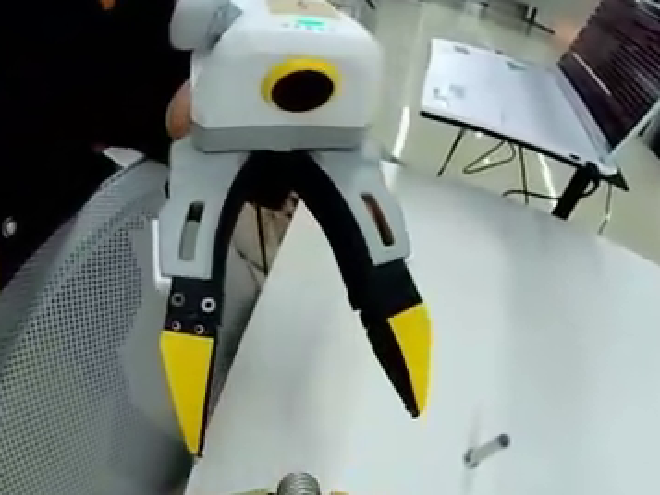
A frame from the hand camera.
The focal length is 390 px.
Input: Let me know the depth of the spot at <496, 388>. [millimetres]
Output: 338 millimetres
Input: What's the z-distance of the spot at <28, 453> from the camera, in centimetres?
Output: 16.7 centimetres
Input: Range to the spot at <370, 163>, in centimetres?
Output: 18.6 centimetres
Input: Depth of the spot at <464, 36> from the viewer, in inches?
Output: 153.5 inches
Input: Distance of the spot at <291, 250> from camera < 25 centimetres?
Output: Nope
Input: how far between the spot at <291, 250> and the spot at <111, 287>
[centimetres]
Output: 21.5 centimetres
